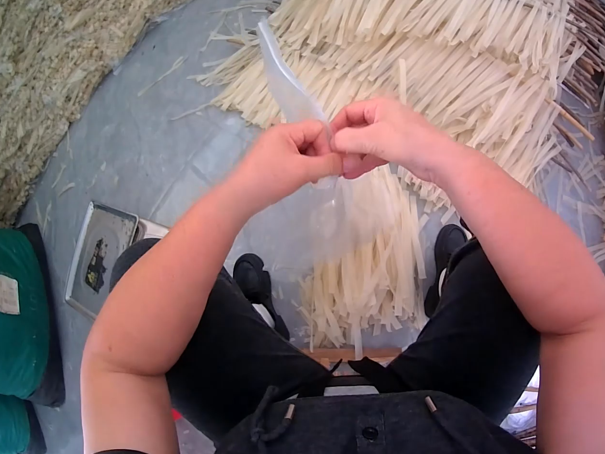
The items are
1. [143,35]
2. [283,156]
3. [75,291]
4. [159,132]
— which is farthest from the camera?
[143,35]

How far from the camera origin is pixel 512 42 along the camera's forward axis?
1.884 ft

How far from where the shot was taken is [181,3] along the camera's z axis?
109.5 centimetres

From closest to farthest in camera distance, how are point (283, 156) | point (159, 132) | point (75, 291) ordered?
point (283, 156), point (75, 291), point (159, 132)

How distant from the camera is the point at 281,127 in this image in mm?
269

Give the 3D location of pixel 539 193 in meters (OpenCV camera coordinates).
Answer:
(0.750, -0.109, 0.712)

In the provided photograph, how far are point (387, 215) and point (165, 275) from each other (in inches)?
22.85

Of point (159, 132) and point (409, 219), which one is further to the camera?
point (159, 132)

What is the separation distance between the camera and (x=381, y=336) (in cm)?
69.3

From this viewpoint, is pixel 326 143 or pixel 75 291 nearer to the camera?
pixel 326 143

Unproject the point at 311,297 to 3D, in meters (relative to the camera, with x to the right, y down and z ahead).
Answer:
(0.021, 0.172, 0.709)

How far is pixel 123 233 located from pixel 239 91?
562 mm

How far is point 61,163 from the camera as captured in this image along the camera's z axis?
3.102 ft

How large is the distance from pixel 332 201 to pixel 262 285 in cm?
26.7

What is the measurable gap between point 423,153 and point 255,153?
14.9cm

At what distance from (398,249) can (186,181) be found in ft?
2.072

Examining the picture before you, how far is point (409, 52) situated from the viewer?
0.711m

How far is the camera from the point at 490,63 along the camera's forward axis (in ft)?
2.048

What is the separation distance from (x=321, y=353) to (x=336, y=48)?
86.9cm

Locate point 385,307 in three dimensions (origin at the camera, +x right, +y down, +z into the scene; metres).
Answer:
(0.200, 0.196, 0.681)

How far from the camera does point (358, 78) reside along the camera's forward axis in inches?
31.09

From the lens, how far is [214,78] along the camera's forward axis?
933 mm
